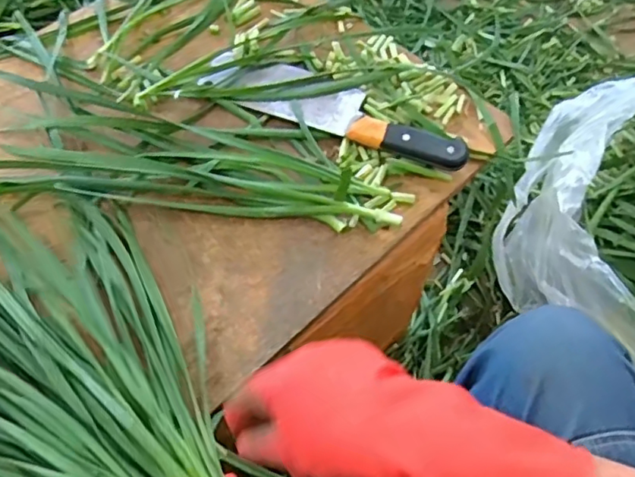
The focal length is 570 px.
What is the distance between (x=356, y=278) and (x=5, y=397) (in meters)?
0.271

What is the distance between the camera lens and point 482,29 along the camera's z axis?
1090 mm

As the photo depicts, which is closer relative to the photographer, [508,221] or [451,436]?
[451,436]

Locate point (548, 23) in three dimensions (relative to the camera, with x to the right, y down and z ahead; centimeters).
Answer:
(45.1, -41.8, 110.9)

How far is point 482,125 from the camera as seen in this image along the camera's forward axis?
1.803ft

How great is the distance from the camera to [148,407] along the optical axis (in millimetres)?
370

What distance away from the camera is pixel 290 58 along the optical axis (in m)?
0.591

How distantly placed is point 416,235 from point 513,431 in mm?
251

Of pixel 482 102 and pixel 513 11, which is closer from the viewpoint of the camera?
pixel 482 102

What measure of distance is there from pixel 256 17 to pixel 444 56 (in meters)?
0.503

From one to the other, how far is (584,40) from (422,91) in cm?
68.8

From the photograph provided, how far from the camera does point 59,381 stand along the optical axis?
38.8cm

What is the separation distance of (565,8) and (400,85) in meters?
0.761

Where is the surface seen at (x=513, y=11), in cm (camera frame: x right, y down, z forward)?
(39.1, -45.1, 113.2)

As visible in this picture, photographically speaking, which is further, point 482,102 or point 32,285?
point 482,102

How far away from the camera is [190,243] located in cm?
49.0

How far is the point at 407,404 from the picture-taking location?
278 mm

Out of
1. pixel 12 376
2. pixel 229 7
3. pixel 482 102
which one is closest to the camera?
pixel 12 376

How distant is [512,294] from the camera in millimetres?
700

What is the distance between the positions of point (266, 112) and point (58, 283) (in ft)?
0.808

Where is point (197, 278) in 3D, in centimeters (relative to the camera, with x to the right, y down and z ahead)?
(-9.9, 3.3, 47.1)

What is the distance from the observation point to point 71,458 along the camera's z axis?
36.0cm

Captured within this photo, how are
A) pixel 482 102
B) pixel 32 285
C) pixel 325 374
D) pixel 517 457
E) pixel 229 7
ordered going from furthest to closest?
pixel 229 7, pixel 482 102, pixel 32 285, pixel 325 374, pixel 517 457
